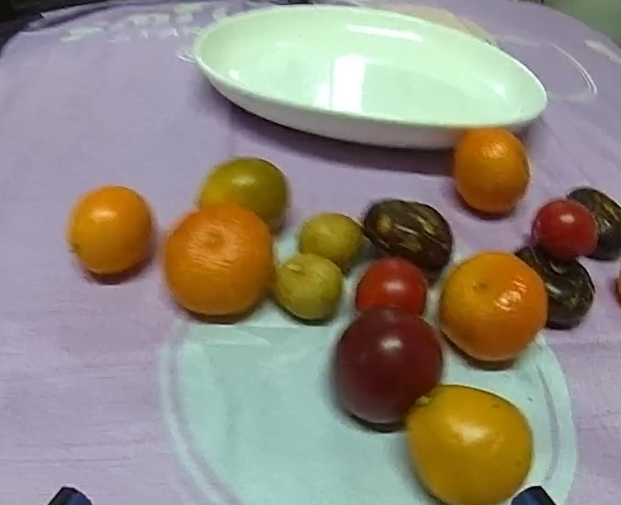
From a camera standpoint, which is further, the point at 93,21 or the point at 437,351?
the point at 93,21

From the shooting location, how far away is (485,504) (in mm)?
131

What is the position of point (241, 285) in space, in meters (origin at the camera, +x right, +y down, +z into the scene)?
(-0.025, 0.012, 0.186)

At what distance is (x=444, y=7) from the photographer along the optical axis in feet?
1.786

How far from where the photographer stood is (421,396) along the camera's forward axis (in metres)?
0.152

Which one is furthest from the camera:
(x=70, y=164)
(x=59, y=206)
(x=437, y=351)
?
(x=70, y=164)

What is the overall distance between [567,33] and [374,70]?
35.3 cm

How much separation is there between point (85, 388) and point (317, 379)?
3.37 inches

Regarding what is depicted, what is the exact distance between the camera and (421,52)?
42.6 centimetres

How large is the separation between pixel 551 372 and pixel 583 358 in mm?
20

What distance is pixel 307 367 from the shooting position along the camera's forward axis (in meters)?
0.182

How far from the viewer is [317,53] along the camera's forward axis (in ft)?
1.336

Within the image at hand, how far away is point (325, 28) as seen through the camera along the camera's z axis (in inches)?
17.09

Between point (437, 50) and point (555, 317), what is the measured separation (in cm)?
30.8

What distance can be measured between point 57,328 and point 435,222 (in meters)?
0.164

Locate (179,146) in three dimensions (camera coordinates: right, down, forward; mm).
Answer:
(-76, -64, 289)

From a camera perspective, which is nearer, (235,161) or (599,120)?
(235,161)

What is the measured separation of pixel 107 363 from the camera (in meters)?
0.177

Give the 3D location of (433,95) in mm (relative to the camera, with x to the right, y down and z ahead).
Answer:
(92, -121, 366)

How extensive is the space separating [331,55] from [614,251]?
0.272m

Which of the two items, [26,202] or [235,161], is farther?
[26,202]

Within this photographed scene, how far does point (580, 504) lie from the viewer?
0.144 meters

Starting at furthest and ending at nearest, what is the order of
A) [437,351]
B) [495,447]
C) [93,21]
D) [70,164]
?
[93,21], [70,164], [437,351], [495,447]
